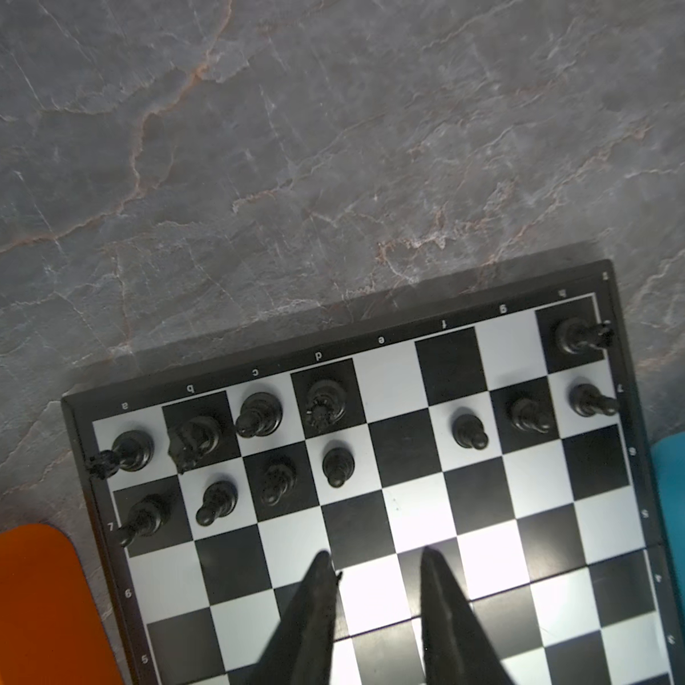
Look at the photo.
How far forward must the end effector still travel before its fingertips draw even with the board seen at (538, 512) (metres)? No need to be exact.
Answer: 0.08 metres
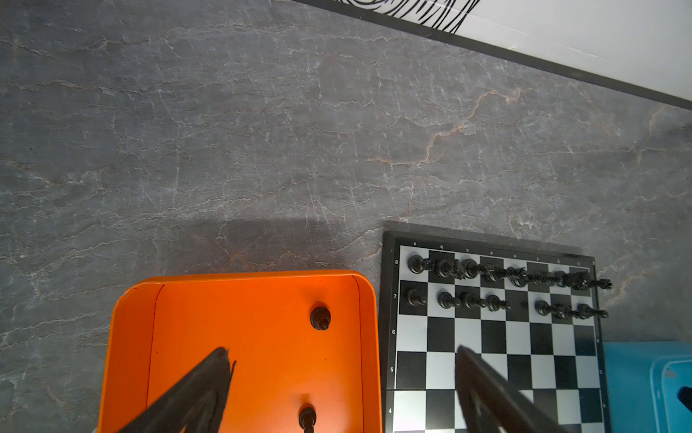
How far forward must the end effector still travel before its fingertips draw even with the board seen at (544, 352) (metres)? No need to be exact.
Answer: 0.12 metres
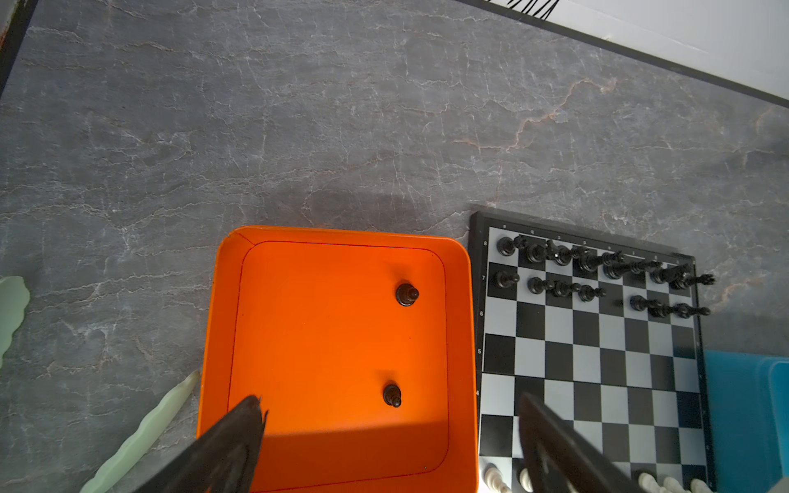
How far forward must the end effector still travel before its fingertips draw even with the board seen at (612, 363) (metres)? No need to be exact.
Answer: 0.14 metres
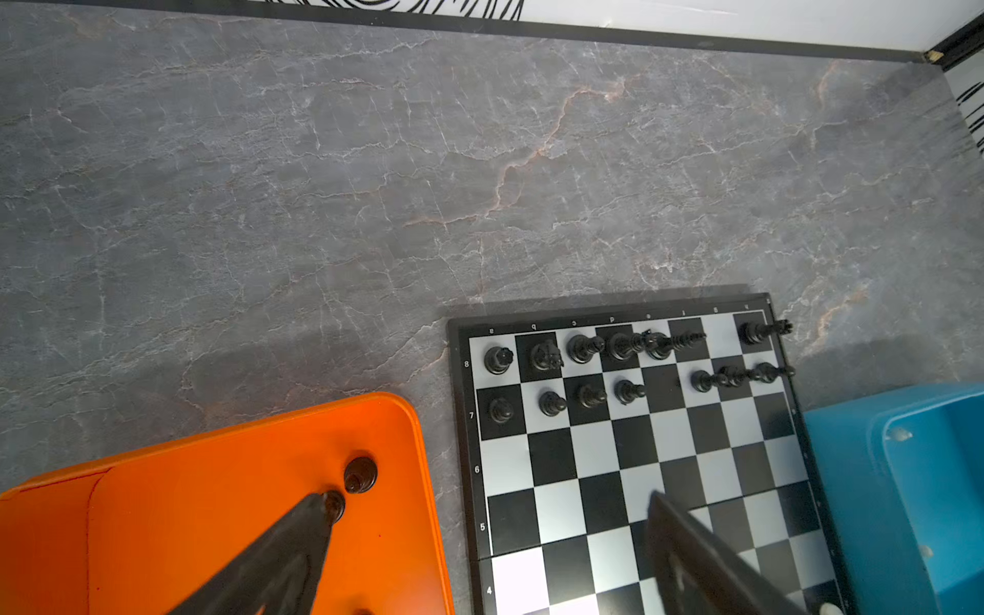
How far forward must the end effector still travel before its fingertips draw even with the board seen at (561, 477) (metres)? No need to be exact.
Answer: 0.10 metres
